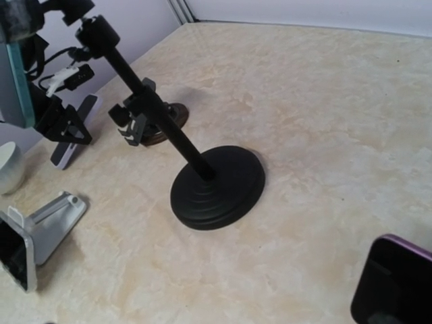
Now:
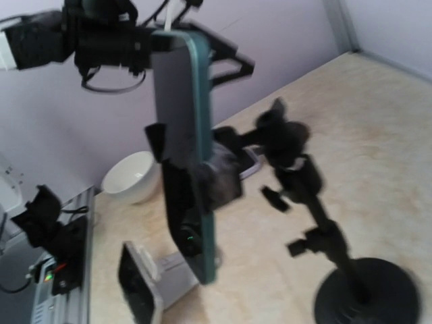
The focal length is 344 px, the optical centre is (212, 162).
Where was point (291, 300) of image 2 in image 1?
[153, 209]
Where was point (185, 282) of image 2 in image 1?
[59, 232]
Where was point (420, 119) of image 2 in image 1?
[247, 49]
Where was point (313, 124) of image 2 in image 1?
[158, 80]
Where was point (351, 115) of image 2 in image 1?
[189, 63]
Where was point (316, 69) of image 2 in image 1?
[160, 42]
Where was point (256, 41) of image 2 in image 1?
hidden
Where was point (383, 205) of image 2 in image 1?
[221, 114]
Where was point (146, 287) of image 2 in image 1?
[16, 235]
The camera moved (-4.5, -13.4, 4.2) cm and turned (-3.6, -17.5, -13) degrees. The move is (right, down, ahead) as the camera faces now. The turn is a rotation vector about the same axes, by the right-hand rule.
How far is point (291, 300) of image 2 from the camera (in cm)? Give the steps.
Match in image 1: (153, 209)
Lens distortion: too large to triangulate
Depth by eye ≈ 38.0 cm
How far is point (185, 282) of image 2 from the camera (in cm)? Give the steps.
Match in image 1: (59, 232)
Lens distortion: too large to triangulate
Depth by eye ≈ 46.0 cm
